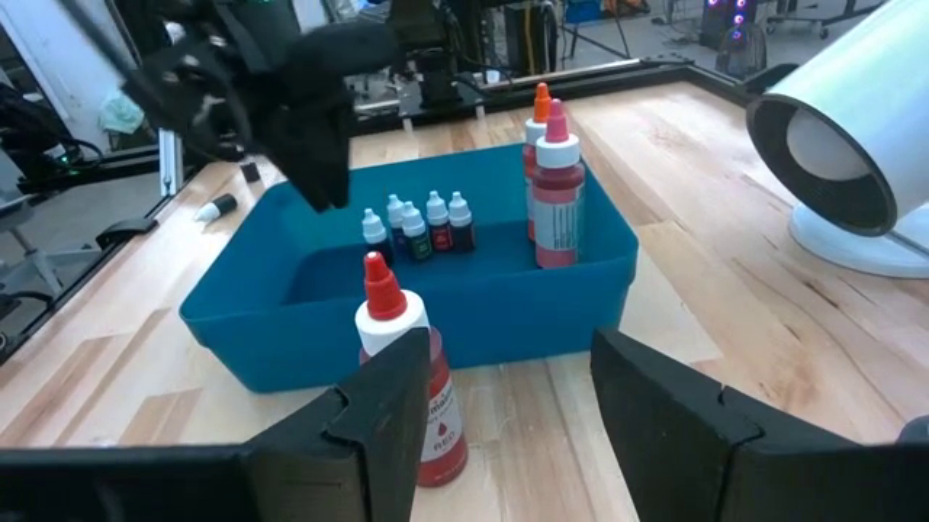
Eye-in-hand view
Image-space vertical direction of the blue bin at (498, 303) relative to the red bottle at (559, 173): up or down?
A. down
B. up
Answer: A. down
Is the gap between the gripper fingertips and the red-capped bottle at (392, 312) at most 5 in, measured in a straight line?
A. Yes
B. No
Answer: A. Yes
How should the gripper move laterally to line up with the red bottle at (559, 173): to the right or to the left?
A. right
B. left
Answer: A. right
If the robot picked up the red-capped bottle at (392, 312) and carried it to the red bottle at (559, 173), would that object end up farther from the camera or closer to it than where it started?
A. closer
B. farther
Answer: B. farther
